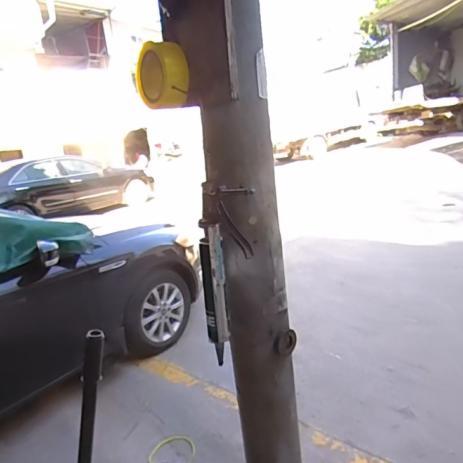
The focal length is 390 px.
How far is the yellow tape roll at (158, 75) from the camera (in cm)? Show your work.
Edges: (162, 41), (162, 109)
Physical span: about 12.3 cm
Span in pixels = 109 - 41 = 68 px
Distance = focal length * physical span / span in pixels = 390 * 12.3 / 68 = 70.5 cm
